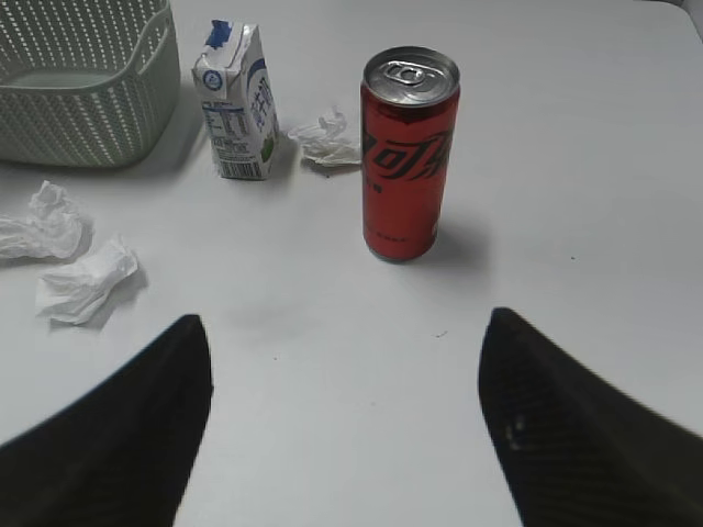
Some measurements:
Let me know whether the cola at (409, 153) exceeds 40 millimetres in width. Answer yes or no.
yes
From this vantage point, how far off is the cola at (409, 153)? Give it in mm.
313 millimetres
